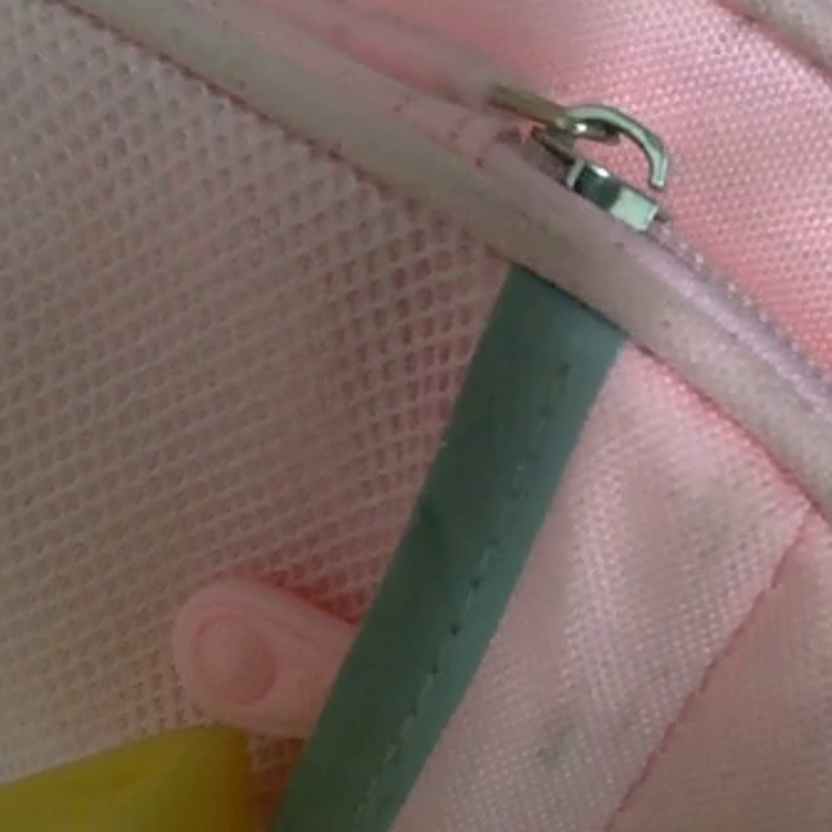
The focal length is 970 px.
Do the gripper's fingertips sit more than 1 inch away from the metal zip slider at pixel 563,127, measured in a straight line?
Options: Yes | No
Yes
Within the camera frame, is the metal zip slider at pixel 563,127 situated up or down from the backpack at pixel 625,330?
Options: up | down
up
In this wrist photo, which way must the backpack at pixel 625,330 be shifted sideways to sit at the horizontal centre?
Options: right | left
left
